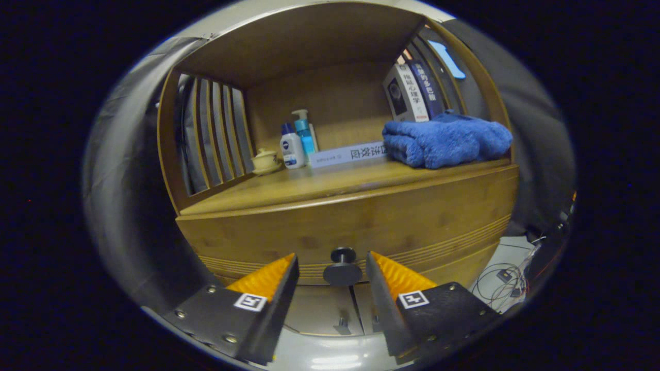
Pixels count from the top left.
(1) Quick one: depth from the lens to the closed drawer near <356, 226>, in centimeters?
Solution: Somewhere near 17.2 cm.
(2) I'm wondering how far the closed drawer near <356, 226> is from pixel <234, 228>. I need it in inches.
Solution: About 6.1 in.
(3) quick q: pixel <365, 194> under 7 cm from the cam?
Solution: No
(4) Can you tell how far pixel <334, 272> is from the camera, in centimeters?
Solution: That's 14.5 cm.
